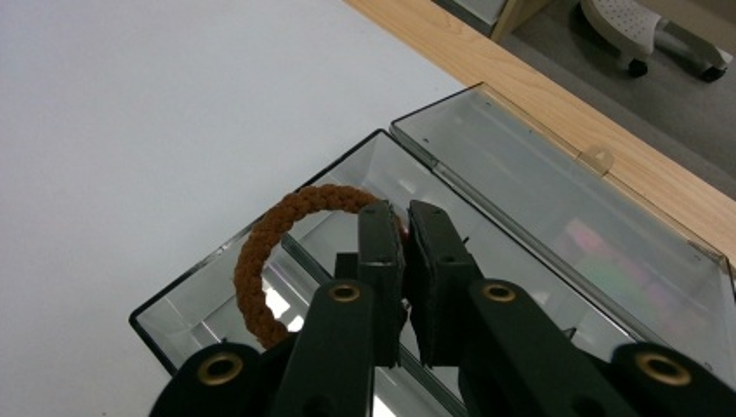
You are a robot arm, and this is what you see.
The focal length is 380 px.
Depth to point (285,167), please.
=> Maybe 20.8 cm.
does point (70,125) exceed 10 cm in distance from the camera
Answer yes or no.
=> Yes
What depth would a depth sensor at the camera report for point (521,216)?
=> It's roughly 21.8 cm from the lens.
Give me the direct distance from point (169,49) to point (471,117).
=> 19.8 cm or so.
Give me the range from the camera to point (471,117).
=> I'd estimate 24.4 cm.
